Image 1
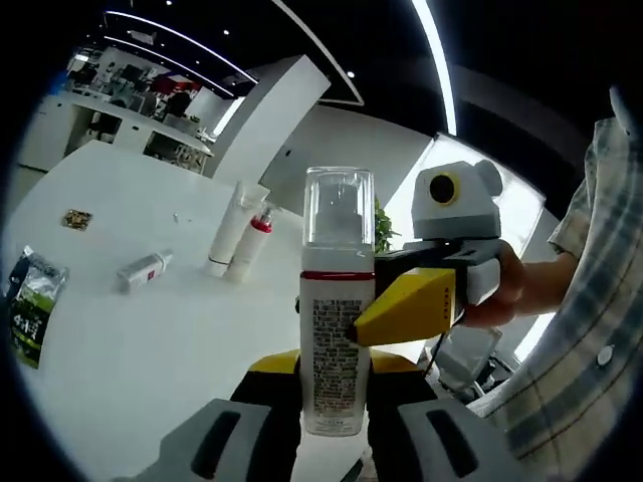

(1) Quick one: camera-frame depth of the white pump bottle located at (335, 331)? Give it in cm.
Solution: 7.5 cm.
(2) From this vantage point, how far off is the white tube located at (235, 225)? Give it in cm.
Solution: 32.3 cm.
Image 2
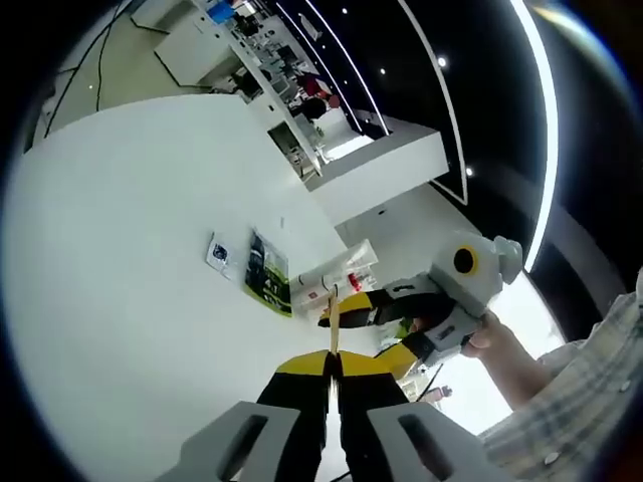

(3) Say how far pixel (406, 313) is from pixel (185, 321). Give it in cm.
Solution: 23.3 cm.
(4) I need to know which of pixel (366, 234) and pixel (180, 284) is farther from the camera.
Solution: Pixel (366, 234).
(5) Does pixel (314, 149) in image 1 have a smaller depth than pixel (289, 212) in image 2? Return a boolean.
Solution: False
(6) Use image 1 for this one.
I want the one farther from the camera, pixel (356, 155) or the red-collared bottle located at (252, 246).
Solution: Pixel (356, 155).
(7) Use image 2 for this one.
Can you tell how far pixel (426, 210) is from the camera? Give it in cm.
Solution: 330.0 cm.
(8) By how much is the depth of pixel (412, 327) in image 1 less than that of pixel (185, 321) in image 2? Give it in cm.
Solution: 10.8 cm.
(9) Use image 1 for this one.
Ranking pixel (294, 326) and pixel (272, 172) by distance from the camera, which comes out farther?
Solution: Pixel (272, 172).
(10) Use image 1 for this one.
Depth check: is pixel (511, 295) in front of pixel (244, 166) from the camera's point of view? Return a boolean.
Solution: True
